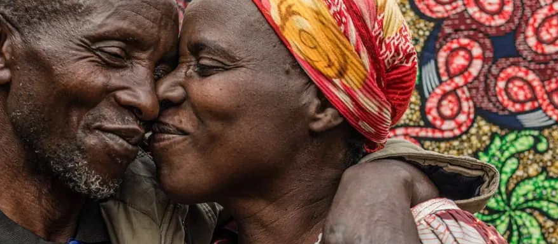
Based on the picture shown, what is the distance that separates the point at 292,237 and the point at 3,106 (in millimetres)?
1003

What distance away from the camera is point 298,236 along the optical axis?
8.97 ft

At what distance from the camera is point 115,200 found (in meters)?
2.86

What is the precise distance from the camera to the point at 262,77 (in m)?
2.62

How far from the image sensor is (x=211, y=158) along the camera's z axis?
8.66 feet

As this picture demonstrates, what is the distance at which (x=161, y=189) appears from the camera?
112 inches

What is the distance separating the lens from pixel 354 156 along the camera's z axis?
2.84m

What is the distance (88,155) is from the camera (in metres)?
2.55

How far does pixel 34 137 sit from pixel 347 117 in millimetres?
964

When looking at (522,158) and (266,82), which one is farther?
(522,158)

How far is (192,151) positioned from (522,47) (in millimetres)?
1913

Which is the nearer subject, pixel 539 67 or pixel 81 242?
pixel 81 242

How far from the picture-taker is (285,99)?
264 centimetres

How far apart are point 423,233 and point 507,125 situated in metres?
1.68

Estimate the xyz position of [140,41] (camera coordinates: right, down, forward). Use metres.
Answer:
(-0.42, -0.25, 2.60)

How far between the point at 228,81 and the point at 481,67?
170 centimetres

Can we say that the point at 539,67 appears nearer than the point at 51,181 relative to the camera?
No

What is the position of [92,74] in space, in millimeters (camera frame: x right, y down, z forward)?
(-557, -141, 2528)

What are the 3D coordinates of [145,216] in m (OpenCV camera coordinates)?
(-0.44, 0.32, 2.83)

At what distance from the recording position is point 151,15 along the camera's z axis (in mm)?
2630

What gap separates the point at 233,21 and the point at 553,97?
74.3 inches
